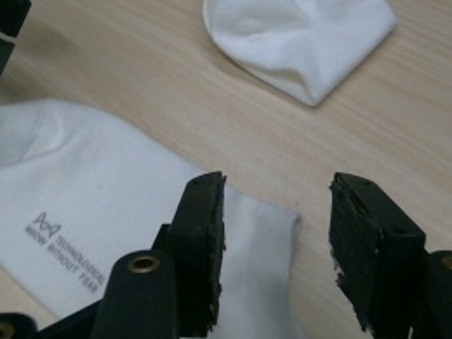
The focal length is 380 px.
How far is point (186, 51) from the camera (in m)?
0.213
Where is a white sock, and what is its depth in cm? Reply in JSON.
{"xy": [298, 30], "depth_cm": 20.4}
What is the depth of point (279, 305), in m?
0.143
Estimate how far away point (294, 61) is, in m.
0.191
